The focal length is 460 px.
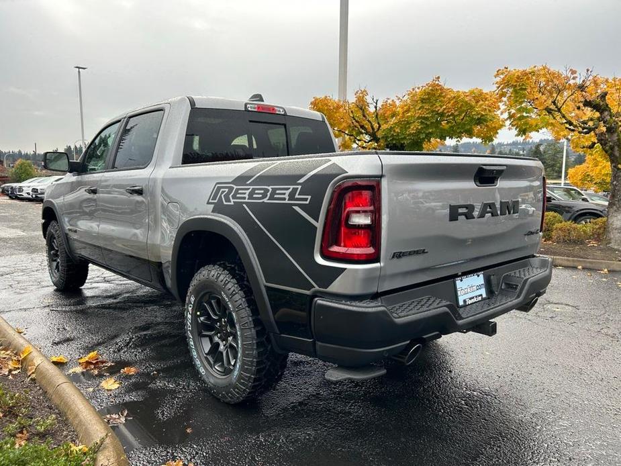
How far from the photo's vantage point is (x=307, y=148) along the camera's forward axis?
14.2 ft

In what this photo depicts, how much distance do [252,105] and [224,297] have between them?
189 centimetres

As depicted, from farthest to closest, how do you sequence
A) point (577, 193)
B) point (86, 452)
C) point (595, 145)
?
1. point (577, 193)
2. point (595, 145)
3. point (86, 452)

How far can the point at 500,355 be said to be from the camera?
378cm

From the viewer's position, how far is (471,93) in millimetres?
11281

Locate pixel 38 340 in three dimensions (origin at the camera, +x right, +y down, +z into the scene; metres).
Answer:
(-2.44, 0.96, 4.08)

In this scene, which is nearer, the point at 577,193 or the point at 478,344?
the point at 478,344

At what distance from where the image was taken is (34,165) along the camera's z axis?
52.9 m

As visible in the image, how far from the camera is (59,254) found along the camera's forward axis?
5.61 meters

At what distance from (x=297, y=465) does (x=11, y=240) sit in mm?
10952

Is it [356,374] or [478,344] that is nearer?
[356,374]

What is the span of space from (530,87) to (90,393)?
9.52m

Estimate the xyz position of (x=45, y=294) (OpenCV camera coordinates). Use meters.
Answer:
(-3.30, 0.77, 5.68)

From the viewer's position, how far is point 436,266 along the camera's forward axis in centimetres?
250

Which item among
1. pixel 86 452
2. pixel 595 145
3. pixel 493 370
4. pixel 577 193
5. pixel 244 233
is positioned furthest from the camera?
pixel 577 193

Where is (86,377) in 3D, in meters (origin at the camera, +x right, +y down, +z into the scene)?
(-1.64, 1.06, 3.33)

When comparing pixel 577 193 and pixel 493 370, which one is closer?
pixel 493 370

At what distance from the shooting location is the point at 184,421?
9.00 ft

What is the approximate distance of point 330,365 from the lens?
376 cm

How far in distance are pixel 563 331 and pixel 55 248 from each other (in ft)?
19.5

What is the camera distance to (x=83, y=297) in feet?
18.2

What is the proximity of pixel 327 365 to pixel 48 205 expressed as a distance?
418cm

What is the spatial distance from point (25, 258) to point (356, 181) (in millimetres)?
8156
